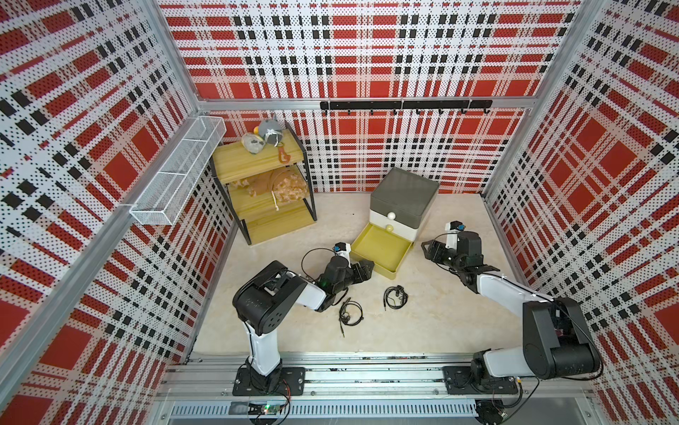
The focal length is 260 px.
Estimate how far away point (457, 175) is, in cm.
120.9
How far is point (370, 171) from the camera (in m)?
1.207
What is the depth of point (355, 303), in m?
0.906
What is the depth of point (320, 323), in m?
0.862
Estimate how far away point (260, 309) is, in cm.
49.1
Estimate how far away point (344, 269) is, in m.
0.755
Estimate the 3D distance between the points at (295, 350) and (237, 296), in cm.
39.3
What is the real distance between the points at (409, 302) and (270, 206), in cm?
61.3
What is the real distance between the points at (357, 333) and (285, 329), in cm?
24.3
